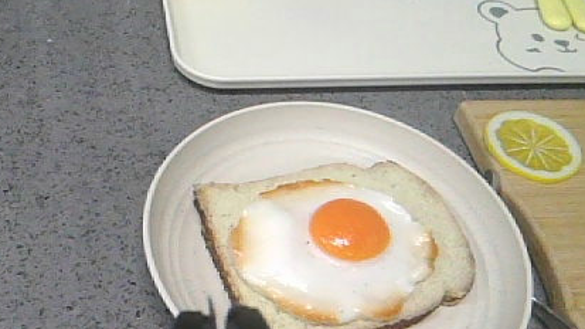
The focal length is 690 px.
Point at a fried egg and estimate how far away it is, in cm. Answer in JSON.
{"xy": [334, 251], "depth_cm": 34.8}
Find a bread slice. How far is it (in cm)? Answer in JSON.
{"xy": [221, 203], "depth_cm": 37.2}
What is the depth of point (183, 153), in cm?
38.6
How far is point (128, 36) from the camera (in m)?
0.492
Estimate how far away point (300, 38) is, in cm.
50.6
